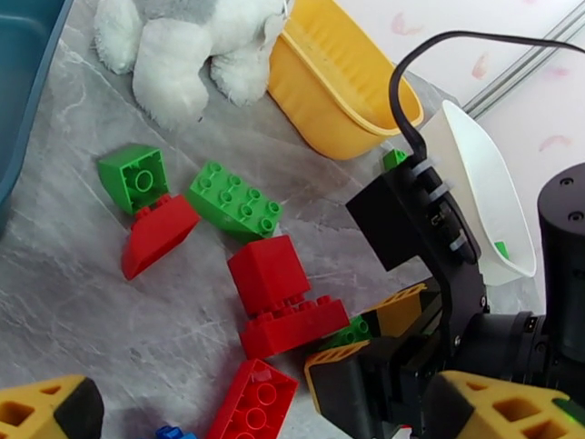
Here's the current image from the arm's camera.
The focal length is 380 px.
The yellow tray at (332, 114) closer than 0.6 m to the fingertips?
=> yes
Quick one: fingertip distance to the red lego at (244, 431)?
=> Looks like 0.116 m.
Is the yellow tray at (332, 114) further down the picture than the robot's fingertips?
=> No.
